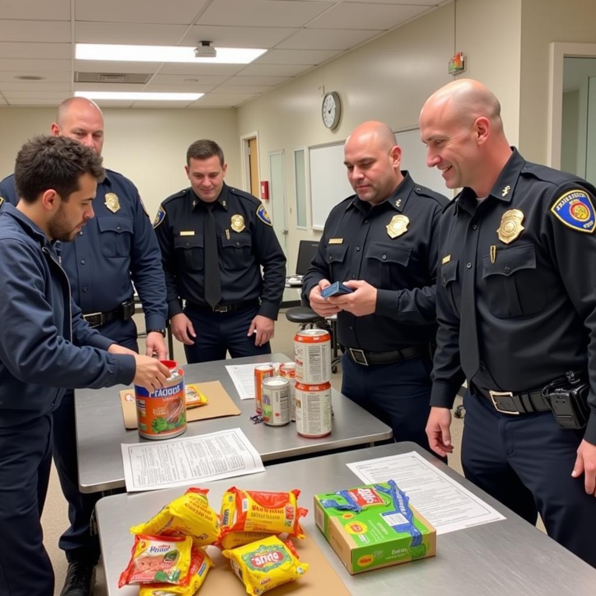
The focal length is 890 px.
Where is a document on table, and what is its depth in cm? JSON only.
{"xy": [428, 492], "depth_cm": 202.2}
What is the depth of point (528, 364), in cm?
212.2
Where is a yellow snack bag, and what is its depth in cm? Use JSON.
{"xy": [184, 519], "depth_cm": 175.3}
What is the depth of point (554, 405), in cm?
209.1
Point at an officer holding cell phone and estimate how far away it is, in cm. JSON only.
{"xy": [381, 281], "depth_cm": 276.2}
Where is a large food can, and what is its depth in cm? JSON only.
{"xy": [163, 406], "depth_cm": 228.5}
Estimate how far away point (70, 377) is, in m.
2.155
